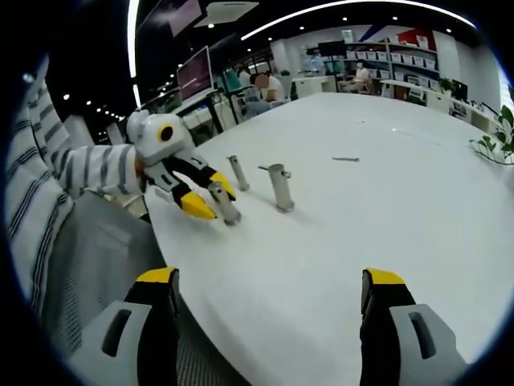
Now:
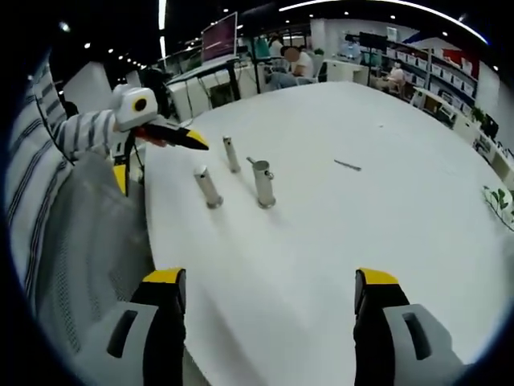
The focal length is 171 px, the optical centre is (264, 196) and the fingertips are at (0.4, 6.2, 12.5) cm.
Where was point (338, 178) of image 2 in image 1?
[341, 172]
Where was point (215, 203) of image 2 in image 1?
[233, 220]
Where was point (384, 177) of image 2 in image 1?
[380, 161]
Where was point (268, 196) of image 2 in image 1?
[287, 200]
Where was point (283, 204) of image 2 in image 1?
[301, 205]
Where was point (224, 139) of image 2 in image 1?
[229, 158]
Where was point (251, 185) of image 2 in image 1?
[266, 194]
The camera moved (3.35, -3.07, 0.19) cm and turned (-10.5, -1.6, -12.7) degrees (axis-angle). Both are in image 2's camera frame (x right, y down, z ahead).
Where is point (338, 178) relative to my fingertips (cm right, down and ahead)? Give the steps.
In image 1: (341, 172)
Lens distortion: small
Corrected for the turn = (341, 172) rotated by (10.5, 1.6, 12.7) degrees = (357, 158)
Shift in y = 158 − 178 = -20 px
Pixels from centre = 158 − 196 = -38 px
Depth = (focal length × move down − pixels from centre × move ahead) ÷ shift = (171 × (-3.07) − (-38) × 0.19) ÷ (-20) = (-524.97 − (-7.22)) ÷ (-20) = -517.75 ÷ (-20) = 25.9 cm
Right of the camera ≈ 12.0 cm
Down from the camera ≈ -3.0 cm
Offset = (right, down, depth) − fingertips = (12.0, -3.0, 25.9) − (0.4, 6.2, 12.5) = (11.6, -9.2, 13.4) cm
If I closed now, would that point be between the fingertips? no
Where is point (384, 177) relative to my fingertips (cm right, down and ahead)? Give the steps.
In image 1: (380, 161)
Lens distortion: noticeable, but triangulation still works here
Corrected for the turn = (380, 161) rotated by (10.5, 1.6, 12.7) degrees = (401, 155)
Shift in y = 155 − 177 = -22 px
Pixels from centre = 155 − 196 = -41 px
Depth = (focal length × move down − pixels from centre × move ahead) ÷ shift = (171 × (-3.07) − (-41) × 0.19) ÷ (-22) = (-524.97 − (-7.79)) ÷ (-22) = -517.18 ÷ (-22) = 23.5 cm
Right of the camera ≈ 20.0 cm
Down from the camera ≈ -3.3 cm
Offset = (right, down, depth) − fingertips = (20.0, -3.3, 23.5) − (0.4, 6.2, 12.5) = (19.6, -9.5, 11.0) cm
If I closed now, would that point be between the fingertips? no
